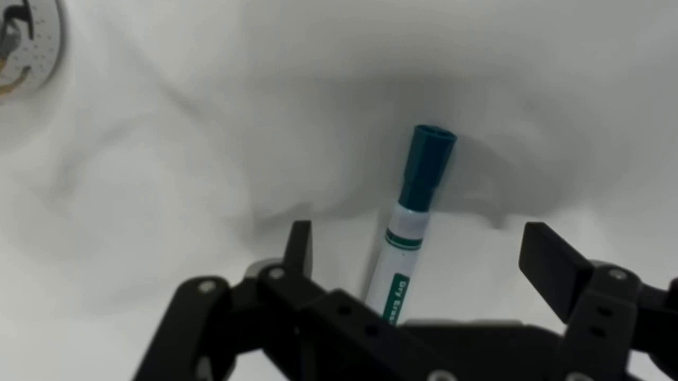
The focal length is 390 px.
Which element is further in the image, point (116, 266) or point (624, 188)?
point (116, 266)

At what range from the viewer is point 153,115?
0.583 feet

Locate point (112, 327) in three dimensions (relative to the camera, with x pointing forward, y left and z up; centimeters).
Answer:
(22.6, 13.1, -7.9)

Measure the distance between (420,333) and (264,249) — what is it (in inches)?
4.72

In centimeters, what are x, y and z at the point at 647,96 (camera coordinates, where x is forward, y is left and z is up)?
(15.4, -12.3, 3.8)

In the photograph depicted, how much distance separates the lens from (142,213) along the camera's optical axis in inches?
7.75

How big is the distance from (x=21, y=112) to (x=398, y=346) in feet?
0.667

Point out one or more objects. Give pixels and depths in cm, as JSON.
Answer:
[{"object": "marker", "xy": [405, 232], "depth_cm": 17.6}]

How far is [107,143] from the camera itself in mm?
185

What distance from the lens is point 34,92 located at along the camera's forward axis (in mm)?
179

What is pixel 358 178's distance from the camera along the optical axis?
179 mm

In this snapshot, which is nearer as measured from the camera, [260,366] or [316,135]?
[316,135]

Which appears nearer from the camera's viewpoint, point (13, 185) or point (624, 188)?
point (624, 188)

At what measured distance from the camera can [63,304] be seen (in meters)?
0.224

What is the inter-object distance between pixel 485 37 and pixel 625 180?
0.287ft

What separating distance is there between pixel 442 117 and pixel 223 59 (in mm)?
96

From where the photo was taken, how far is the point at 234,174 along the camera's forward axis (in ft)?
0.604

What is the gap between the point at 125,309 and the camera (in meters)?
0.220
